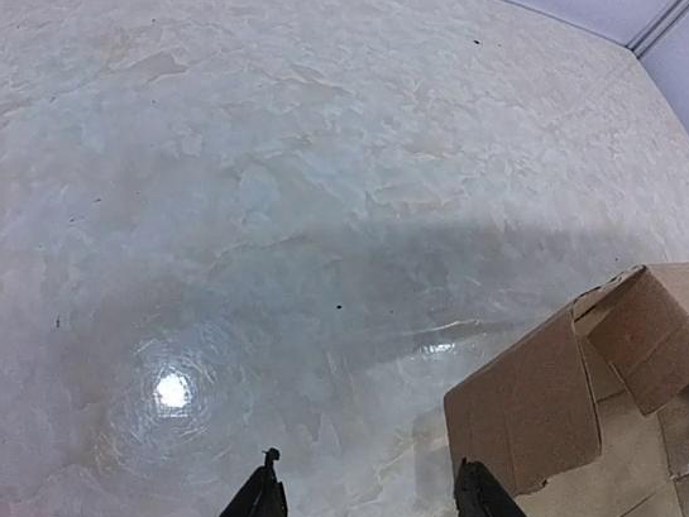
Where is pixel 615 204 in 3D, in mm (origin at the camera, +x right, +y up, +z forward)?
(267, 55, 384)

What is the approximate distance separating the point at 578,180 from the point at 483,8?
0.265 meters

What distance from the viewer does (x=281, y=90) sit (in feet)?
0.999

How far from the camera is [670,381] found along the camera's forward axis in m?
0.131

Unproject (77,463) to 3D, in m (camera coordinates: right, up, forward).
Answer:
(-0.125, -0.094, 0.168)

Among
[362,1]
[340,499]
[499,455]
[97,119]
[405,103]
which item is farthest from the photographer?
[362,1]

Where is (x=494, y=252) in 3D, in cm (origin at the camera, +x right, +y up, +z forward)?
(10.5, 0.5, 30.0)

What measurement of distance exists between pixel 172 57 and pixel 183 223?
0.141 meters

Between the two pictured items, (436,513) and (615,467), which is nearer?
(436,513)

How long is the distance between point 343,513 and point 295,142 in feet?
0.735

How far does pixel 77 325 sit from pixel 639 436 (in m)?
0.378

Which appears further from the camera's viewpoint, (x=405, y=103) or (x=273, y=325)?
(x=405, y=103)

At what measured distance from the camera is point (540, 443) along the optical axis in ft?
0.446

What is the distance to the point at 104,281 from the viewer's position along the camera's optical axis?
0.209 meters

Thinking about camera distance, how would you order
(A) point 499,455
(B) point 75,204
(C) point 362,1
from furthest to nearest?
1. (C) point 362,1
2. (B) point 75,204
3. (A) point 499,455

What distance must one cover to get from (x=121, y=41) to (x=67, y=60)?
0.044 meters

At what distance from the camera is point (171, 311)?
215mm

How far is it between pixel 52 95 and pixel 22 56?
0.195 ft

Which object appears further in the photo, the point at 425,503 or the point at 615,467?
the point at 615,467

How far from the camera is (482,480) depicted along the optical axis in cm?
7.9

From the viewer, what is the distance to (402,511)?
0.205 metres

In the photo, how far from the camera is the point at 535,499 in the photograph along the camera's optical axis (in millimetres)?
224

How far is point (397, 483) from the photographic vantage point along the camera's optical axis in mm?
211
